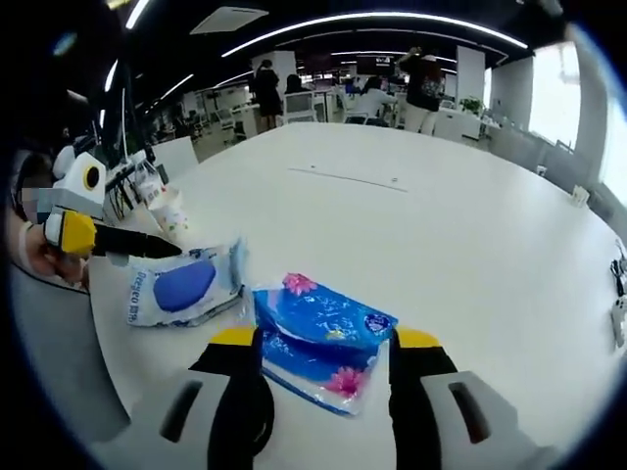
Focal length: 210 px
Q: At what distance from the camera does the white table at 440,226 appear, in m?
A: About 0.297 m.
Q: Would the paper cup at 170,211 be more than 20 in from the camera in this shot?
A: No.
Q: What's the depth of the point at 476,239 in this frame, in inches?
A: About 10.6 in.
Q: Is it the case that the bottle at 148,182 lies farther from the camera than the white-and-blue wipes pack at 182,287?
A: Yes.
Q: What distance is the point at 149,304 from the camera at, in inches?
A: About 8.4 in.
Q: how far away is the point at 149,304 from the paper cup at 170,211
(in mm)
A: About 156 mm.
